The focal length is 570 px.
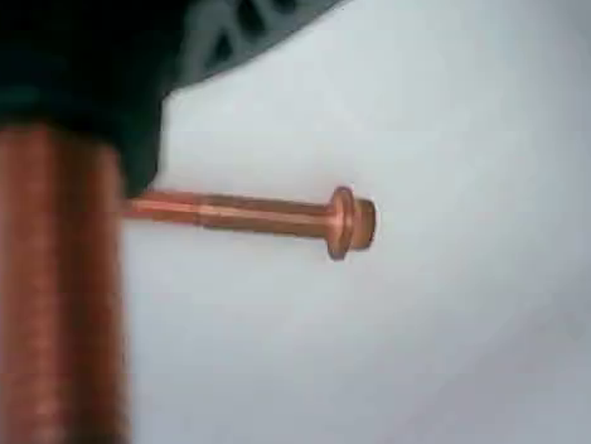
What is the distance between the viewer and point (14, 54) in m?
0.076

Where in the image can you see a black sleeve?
(37, 88)

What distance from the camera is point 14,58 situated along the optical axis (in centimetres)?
7.5

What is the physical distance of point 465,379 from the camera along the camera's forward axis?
0.912ft

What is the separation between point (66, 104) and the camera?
2.94 inches

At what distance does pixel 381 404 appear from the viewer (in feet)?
0.914

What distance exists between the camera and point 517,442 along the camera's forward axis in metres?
0.261

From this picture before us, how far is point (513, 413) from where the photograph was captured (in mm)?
267

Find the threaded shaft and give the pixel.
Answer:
[56, 353]
